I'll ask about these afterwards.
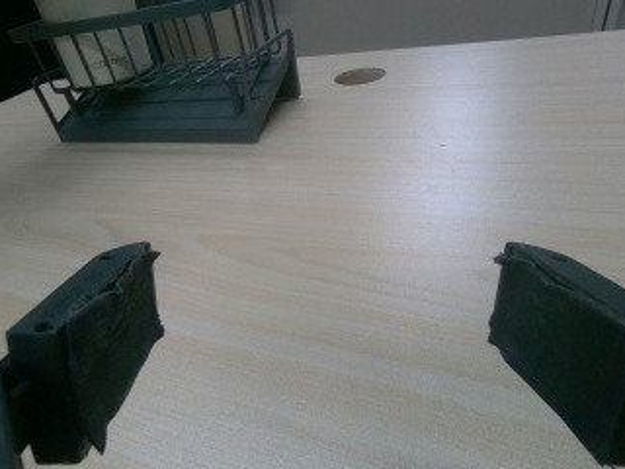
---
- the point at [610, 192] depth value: 8.7 inches.
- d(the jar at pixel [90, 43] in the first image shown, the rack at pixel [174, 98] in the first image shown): 3.1 inches.
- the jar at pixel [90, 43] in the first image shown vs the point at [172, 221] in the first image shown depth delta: 3.5 inches.
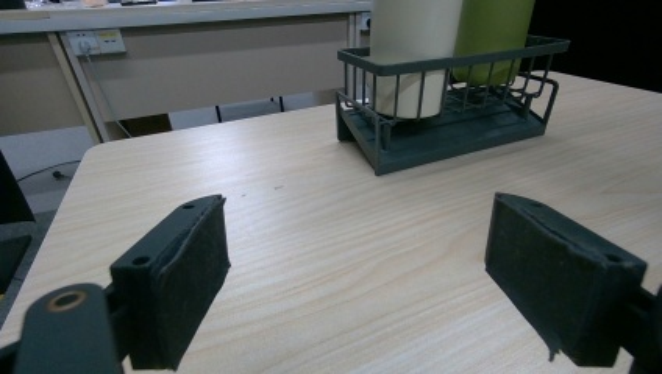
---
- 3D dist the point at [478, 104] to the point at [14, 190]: 52.4 inches.
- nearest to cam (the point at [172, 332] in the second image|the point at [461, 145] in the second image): The point at [172, 332] in the second image.
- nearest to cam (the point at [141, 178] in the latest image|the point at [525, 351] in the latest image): The point at [525, 351] in the latest image.
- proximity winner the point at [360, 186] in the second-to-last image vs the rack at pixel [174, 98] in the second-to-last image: The point at [360, 186] in the second-to-last image.
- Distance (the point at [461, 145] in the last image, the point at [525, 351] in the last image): 9.0 inches.
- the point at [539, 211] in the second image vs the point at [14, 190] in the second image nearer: The point at [539, 211] in the second image.
